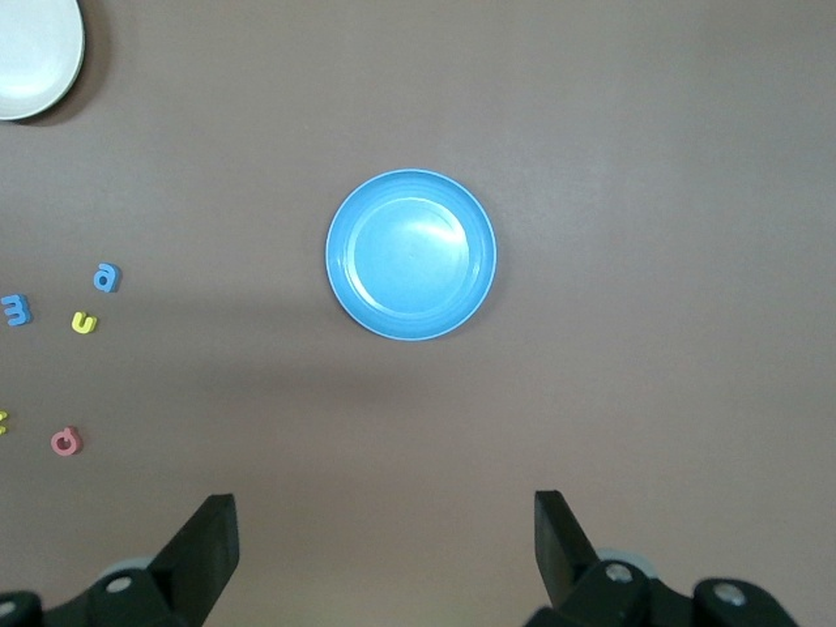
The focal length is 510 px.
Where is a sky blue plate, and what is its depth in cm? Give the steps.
Position in the image: (410, 247)
Edges: (325, 255), (495, 255)
Span in pixels = 495 - 325 = 170 px
True span ≈ 19.7 cm
Depth = focal length × true span / span in pixels = 510 × 19.7 / 170 = 59.1 cm
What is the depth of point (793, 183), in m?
0.582
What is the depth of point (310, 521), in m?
0.658
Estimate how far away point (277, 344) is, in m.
0.628
